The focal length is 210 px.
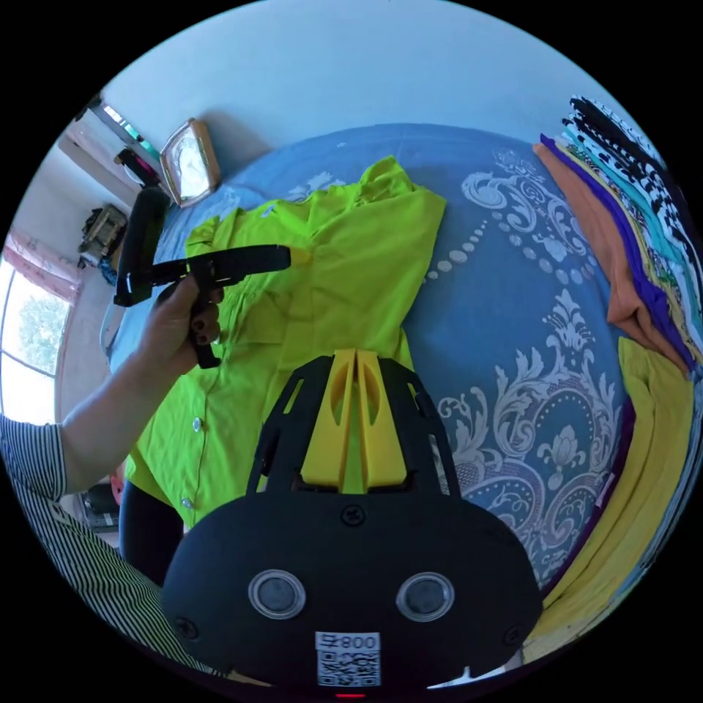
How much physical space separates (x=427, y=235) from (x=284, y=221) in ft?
1.266

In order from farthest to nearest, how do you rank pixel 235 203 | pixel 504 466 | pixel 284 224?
pixel 235 203 > pixel 284 224 > pixel 504 466

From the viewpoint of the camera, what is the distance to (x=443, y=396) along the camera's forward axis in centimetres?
27.9

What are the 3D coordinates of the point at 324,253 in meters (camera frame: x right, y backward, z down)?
(-0.054, -0.348, -0.191)

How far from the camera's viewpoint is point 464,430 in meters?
0.258

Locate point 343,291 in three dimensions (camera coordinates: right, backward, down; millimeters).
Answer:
(-17, -331, -111)

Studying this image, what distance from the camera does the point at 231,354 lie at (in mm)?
405

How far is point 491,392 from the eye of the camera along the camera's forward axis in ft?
0.845

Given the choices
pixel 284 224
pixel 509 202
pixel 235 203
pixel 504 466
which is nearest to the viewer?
pixel 504 466

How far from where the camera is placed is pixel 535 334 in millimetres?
252

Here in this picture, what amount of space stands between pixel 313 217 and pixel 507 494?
64.2 centimetres

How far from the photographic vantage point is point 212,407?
15.34 inches

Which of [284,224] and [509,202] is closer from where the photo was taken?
[509,202]

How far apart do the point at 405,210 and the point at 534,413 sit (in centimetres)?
41.4

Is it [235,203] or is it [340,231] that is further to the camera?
[235,203]

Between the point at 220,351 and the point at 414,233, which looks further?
the point at 220,351

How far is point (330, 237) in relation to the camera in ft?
1.169

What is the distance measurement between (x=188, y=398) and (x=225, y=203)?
930 mm

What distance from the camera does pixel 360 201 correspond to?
376 mm

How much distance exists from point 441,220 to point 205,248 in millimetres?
736

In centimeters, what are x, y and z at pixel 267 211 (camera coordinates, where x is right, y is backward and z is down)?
(-25.8, -49.6, -43.8)

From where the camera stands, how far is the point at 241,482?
0.327 meters

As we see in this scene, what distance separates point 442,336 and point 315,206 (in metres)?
0.417
